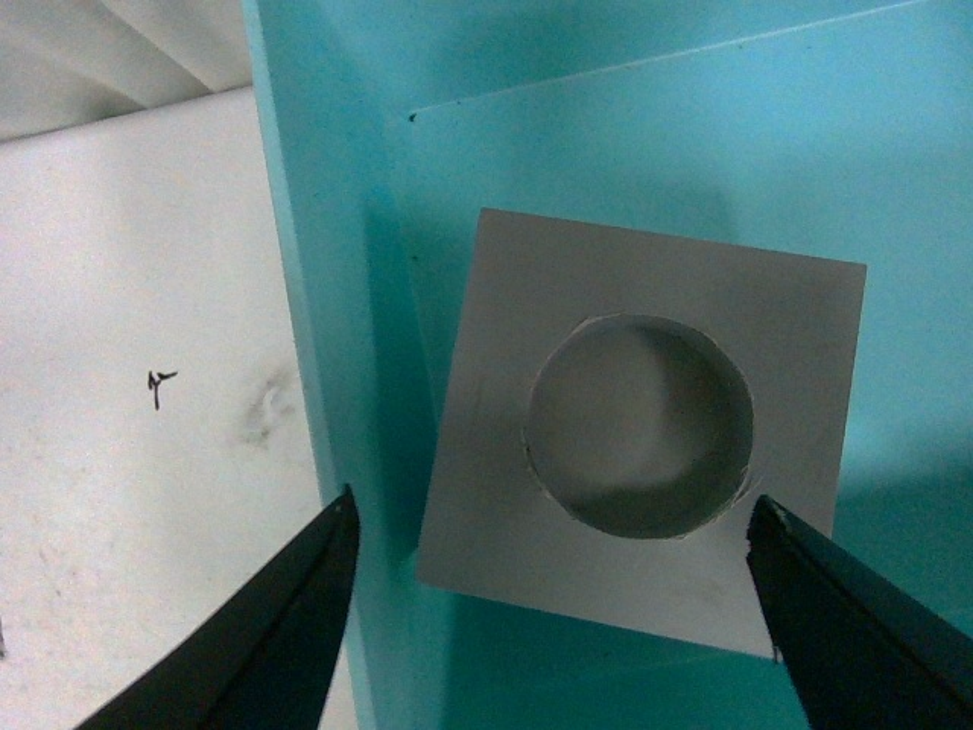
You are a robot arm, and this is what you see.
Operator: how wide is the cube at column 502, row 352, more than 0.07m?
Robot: yes
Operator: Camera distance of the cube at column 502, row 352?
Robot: 13.7cm
